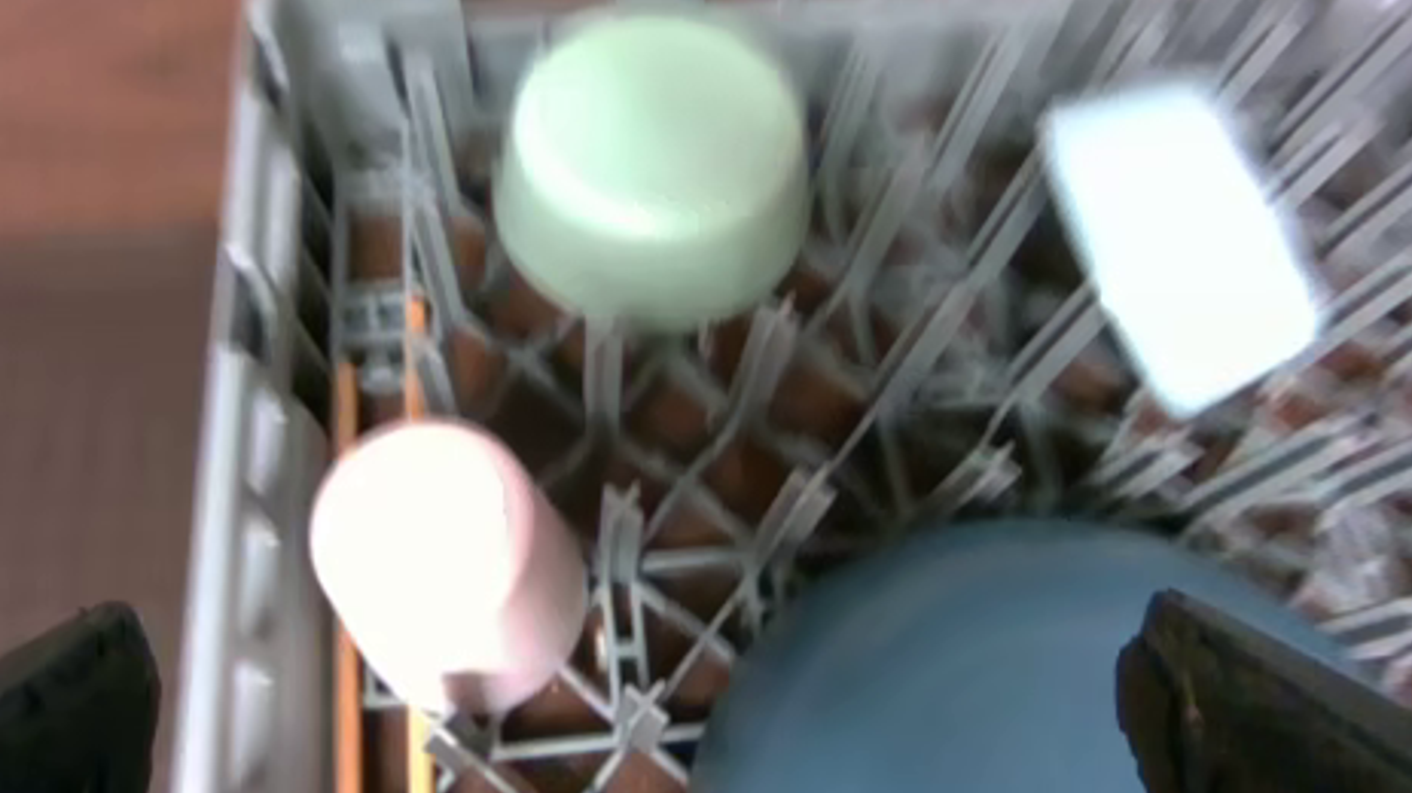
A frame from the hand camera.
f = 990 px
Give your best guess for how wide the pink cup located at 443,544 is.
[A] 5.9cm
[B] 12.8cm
A
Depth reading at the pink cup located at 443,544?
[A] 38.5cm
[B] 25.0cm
B
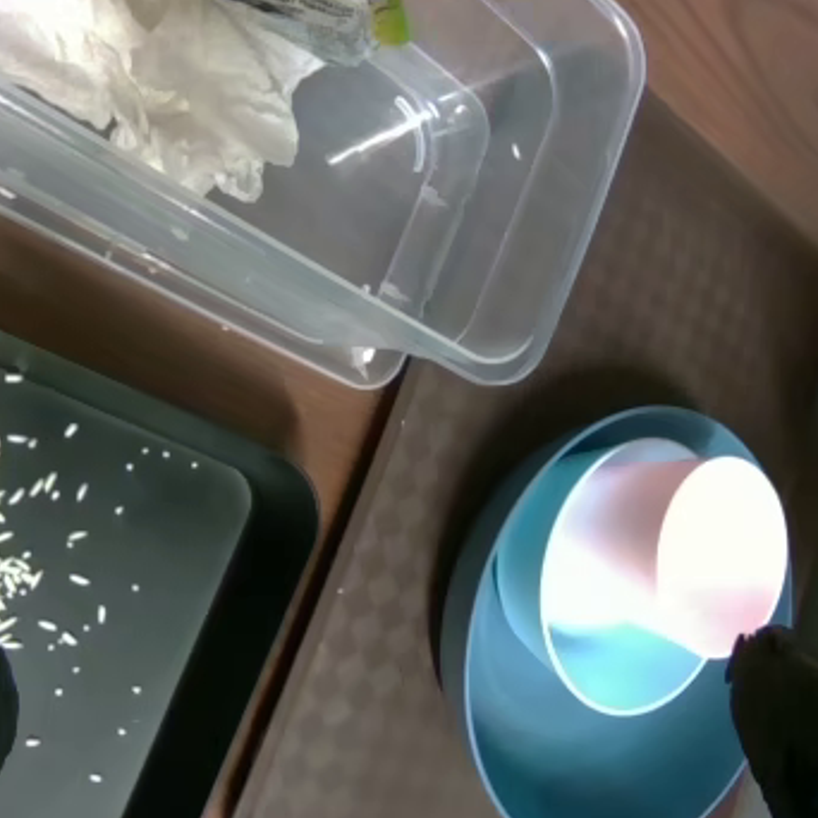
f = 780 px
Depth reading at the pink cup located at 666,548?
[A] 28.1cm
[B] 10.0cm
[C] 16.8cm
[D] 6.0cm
A
